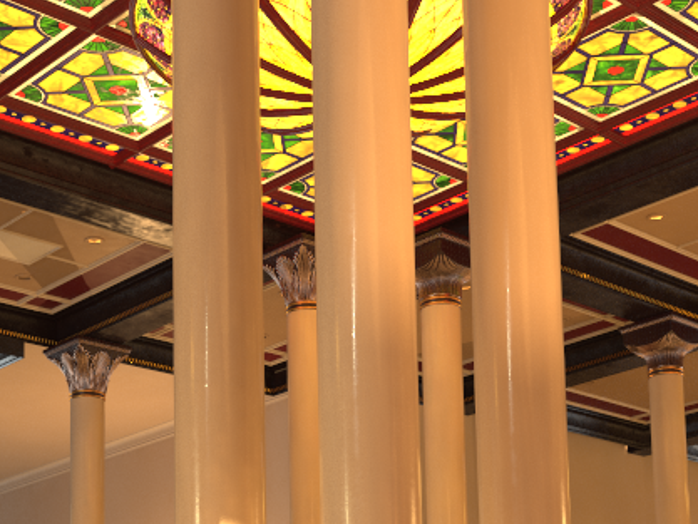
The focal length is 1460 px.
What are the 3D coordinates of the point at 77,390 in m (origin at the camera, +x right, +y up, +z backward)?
(-2.79, -1.32, -15.16)

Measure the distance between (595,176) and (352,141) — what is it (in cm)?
735

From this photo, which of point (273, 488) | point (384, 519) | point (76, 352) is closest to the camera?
point (384, 519)

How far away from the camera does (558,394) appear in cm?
558

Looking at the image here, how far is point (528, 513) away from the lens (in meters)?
5.35

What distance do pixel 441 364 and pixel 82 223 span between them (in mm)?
3377

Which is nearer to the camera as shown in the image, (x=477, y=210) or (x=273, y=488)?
(x=477, y=210)

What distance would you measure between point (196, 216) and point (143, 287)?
877 centimetres

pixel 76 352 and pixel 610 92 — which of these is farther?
pixel 76 352

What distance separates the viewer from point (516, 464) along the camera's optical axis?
17.8 feet

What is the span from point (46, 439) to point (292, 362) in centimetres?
892

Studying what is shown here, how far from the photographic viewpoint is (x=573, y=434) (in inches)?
787

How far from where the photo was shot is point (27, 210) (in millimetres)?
12937

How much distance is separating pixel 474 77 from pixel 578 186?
21.4ft

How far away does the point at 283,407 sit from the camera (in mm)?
18347

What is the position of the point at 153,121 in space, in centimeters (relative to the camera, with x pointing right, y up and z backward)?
(-148, 100, -1144)

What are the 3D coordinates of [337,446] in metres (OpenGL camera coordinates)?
(-0.04, -0.61, -4.91)

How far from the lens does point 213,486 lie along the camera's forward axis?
17.8 feet

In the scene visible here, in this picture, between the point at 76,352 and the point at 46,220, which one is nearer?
the point at 46,220

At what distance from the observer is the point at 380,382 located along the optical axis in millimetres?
4948

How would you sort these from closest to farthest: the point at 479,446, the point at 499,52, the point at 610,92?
the point at 479,446 → the point at 499,52 → the point at 610,92

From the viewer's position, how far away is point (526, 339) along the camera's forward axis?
559 cm

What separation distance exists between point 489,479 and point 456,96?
495 cm
